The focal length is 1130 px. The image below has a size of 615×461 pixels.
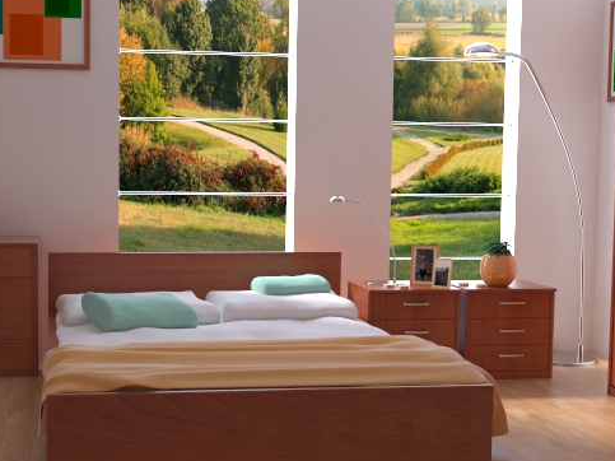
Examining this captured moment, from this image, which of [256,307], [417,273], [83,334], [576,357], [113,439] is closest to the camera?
[113,439]

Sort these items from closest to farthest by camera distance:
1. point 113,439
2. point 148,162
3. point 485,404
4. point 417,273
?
point 113,439, point 485,404, point 417,273, point 148,162

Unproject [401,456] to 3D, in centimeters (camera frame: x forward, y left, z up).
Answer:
(363, -30, -72)

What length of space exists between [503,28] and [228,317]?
380 cm

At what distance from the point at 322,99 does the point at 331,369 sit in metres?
2.35

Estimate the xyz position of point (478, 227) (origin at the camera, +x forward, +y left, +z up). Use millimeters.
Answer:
(7901, -1175, 21)

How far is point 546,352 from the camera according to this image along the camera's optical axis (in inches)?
212

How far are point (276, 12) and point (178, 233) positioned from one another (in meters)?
1.66

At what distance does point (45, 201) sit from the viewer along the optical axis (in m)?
5.50

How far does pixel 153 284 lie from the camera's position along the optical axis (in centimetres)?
539

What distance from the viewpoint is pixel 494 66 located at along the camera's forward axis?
7.83 meters

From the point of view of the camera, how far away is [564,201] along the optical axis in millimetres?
6106

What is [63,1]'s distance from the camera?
215 inches

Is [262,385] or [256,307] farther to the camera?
[256,307]

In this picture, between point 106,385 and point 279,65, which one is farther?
point 279,65

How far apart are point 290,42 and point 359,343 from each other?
219 centimetres

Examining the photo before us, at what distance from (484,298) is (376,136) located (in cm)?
108

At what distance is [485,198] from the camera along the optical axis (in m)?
7.88

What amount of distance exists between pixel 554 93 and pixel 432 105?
1875 millimetres

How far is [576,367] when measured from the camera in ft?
18.7

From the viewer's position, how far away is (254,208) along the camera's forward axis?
7845 millimetres

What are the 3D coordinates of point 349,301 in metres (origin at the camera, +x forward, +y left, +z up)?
(5.06, -0.19, -0.32)
